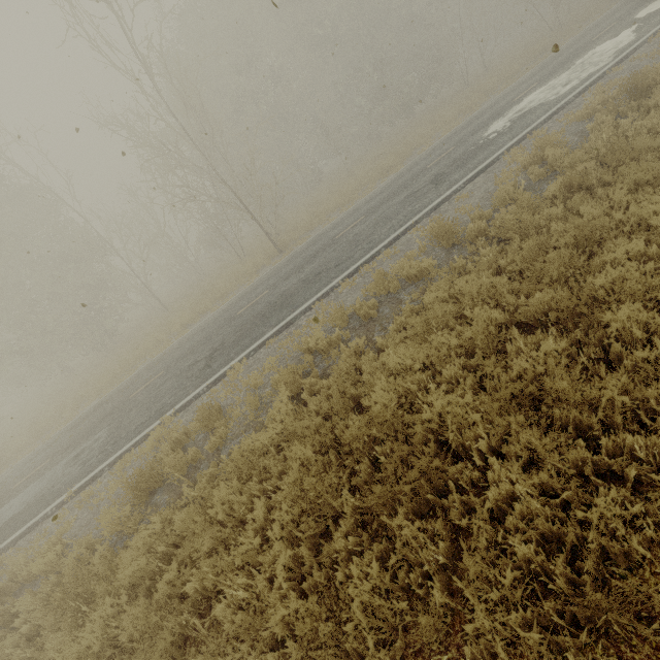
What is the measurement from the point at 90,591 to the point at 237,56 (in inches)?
1228

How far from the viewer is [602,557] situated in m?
2.69

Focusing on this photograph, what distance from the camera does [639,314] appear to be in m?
3.56

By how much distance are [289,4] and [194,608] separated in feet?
108

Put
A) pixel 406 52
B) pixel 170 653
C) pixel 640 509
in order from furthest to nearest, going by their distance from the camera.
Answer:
pixel 406 52
pixel 170 653
pixel 640 509

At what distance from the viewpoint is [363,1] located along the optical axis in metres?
24.2

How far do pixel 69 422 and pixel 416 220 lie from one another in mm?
18121

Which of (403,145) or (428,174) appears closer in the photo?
(428,174)

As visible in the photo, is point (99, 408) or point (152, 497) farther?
point (99, 408)

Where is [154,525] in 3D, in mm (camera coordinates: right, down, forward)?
(-2983, 3315, 5598)

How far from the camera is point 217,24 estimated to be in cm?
2353

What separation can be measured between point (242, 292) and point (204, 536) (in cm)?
1207

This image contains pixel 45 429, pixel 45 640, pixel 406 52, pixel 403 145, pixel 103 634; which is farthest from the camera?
pixel 406 52

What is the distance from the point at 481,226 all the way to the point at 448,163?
22.5ft

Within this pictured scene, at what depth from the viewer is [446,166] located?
41.0ft

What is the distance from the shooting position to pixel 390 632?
3.05m

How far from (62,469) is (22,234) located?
21.0m

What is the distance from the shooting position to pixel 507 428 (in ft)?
12.1

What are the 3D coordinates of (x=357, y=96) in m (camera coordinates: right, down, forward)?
(2.32, -19.82, 28.00)

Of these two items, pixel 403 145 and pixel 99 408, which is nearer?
pixel 99 408

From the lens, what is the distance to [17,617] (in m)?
6.17

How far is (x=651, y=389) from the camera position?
3254 millimetres
